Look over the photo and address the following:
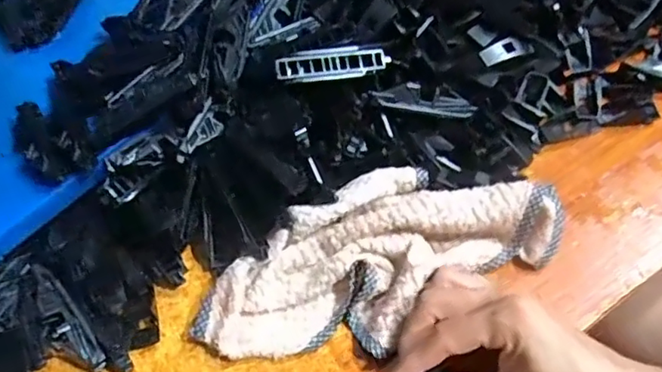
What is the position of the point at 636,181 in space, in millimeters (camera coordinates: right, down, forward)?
(204, -3, 380)

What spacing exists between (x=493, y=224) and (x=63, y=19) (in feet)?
1.286

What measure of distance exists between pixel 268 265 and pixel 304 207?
0.043m

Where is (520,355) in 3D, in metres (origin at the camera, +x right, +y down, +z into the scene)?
(0.090, 0.081, 0.272)

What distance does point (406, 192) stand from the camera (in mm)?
362

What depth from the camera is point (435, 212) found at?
348mm

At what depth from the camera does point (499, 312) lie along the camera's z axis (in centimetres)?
27.8

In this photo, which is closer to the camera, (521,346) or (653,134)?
(521,346)

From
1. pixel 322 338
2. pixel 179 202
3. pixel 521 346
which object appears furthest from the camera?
pixel 179 202

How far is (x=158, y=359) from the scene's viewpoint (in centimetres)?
34.8

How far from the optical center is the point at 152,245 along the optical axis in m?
0.368

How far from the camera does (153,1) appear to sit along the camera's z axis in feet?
1.331

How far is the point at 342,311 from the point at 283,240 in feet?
0.193

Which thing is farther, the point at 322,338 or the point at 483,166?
the point at 483,166

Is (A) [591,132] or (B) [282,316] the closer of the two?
(B) [282,316]

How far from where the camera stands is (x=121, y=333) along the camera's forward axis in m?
0.348

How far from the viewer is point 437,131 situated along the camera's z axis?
391 millimetres

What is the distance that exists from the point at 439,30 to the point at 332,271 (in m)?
0.187

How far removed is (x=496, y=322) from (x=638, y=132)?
20.8cm

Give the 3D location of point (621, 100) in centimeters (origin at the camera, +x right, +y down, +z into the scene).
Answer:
(21.0, -6.2, 41.2)

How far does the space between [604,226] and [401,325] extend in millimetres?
154

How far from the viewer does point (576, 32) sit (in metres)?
0.405

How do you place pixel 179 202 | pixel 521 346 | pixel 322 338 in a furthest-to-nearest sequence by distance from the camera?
pixel 179 202
pixel 322 338
pixel 521 346
